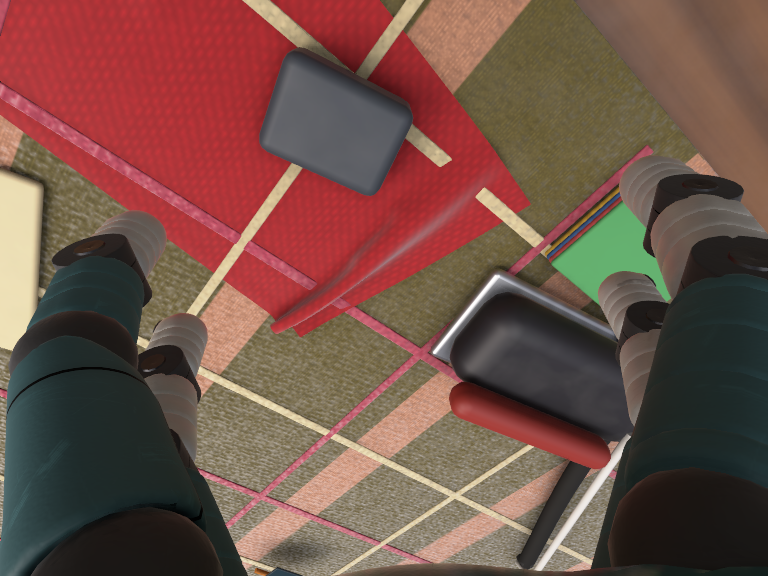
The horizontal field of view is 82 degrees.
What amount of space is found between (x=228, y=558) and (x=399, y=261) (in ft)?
0.906

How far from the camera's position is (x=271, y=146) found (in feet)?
0.854

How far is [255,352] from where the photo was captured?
0.394 m

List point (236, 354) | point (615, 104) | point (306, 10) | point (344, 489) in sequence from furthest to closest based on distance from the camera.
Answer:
1. point (344, 489)
2. point (236, 354)
3. point (615, 104)
4. point (306, 10)

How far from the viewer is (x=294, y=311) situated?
1.145 ft

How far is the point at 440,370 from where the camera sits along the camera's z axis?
0.407 metres

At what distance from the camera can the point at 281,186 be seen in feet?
1.011

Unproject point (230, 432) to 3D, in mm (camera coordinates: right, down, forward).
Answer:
(-158, 148, 452)

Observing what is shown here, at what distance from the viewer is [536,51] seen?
10.52 inches

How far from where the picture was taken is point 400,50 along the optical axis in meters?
0.264

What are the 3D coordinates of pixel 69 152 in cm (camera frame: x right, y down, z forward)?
(-21.0, -9.0, 29.3)

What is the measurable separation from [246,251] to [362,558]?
18.72 inches

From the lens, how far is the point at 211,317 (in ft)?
1.219

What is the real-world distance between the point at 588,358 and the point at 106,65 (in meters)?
0.385

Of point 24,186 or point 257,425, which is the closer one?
point 24,186

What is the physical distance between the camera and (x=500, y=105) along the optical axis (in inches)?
11.17

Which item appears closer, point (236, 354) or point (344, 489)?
point (236, 354)

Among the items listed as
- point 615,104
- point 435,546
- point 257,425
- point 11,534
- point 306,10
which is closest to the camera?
point 11,534

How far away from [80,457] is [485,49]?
28.7 cm

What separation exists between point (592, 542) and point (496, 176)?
540mm

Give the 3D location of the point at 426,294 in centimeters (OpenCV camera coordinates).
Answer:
(3.5, 0.5, 36.3)

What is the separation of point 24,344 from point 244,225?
0.860ft

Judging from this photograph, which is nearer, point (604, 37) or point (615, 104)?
point (604, 37)
